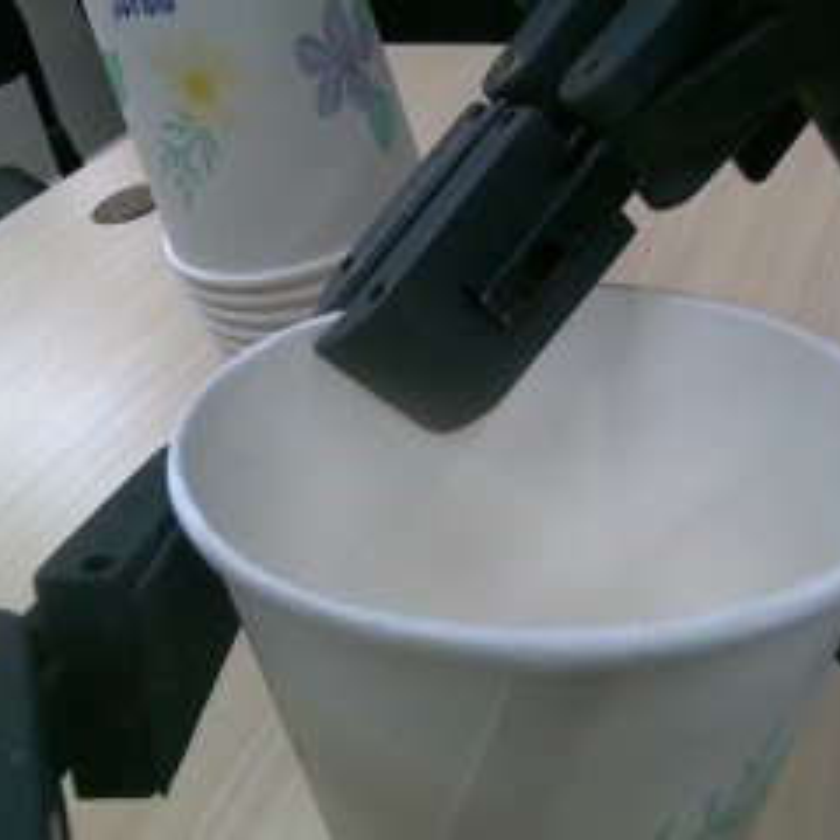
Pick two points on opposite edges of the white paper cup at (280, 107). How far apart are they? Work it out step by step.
True span: about 5.8 cm
Edge pixels: (141, 156), (386, 70)
Span in the image = sqrt((386 - 141)^2 + (156 - 70)^2) = 260 px
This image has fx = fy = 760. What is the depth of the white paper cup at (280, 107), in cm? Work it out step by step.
Distance from the camera = focal length * true span / span in the image = 760 * 5.8 / 260 = 17.0 cm
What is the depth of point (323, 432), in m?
0.092
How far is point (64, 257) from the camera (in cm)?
42.7
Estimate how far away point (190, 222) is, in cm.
17.6
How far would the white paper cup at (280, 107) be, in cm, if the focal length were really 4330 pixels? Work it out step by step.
Distance from the camera = focal length * true span / span in the image = 4330 * 5.8 / 260 = 96.6 cm
